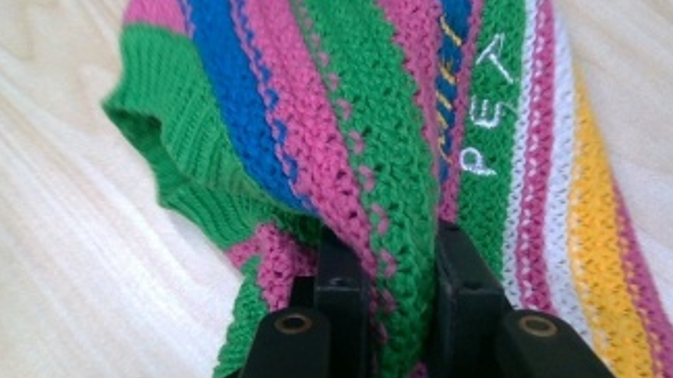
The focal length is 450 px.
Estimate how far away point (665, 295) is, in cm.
13.2
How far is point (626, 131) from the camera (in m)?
0.138
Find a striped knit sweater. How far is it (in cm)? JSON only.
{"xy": [356, 100], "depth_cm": 9.4}
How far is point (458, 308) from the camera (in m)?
0.073
